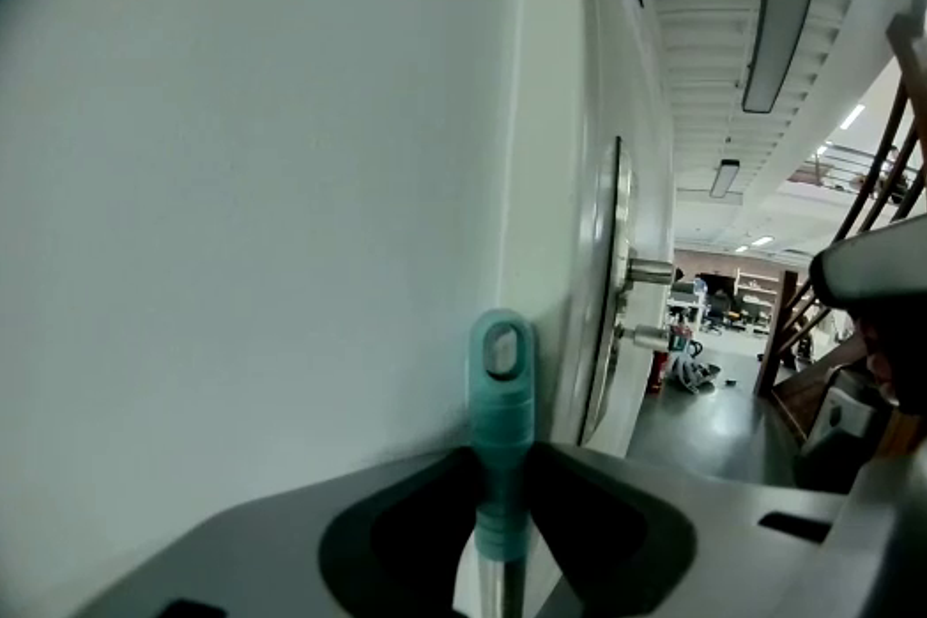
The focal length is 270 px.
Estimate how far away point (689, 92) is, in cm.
148.3
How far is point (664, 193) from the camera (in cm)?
75.4
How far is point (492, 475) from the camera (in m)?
0.094
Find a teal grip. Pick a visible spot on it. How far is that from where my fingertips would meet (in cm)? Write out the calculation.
Where the fingertips would meet: pixel (521, 437), depth ≈ 11.0 cm
Teal grip: pixel (499, 362), depth ≈ 10.1 cm
Forward = object depth − fingertip depth = 10.1 − 11.0 = -0.9 cm
Right of the fingertips ≈ -0.9 cm
Down from the fingertips ≈ -3.5 cm
Straight-line distance = √(forward² + right² + down²) = √((-0.9)² + (-0.9)² + (-3.5)²) = 3.7 cm
